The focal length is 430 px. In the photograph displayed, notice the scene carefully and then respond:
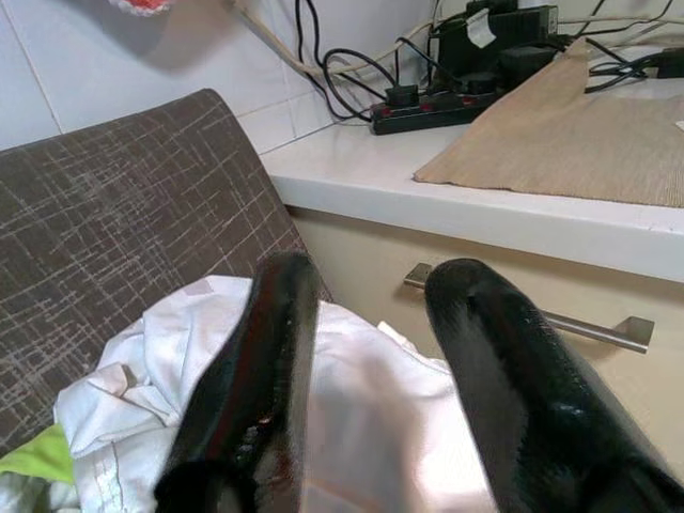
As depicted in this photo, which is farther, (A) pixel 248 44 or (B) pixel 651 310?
(A) pixel 248 44

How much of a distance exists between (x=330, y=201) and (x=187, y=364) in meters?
0.222

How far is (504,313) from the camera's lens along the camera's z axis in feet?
0.237

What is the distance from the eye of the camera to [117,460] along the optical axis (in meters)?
0.235

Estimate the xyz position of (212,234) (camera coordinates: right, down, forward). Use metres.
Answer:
(-0.124, -0.017, 0.411)

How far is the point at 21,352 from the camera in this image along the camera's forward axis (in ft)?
1.019

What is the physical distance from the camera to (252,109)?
0.540m

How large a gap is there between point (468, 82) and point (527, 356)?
24.14 inches

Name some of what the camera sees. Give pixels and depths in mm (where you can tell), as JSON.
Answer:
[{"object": "power strip", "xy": [442, 108]}, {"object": "drawer handle", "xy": [566, 320], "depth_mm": 312}]

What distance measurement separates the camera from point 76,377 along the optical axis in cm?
33.3

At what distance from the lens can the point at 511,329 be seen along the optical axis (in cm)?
6.9

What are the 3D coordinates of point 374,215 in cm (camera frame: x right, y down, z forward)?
(3.0, -3.5, 41.1)

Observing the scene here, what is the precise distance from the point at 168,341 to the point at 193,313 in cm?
3.1

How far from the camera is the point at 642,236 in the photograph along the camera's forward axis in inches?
11.06

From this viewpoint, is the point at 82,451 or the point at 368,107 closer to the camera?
the point at 82,451

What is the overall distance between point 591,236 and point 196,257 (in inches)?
12.79

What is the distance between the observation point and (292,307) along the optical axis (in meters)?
0.073
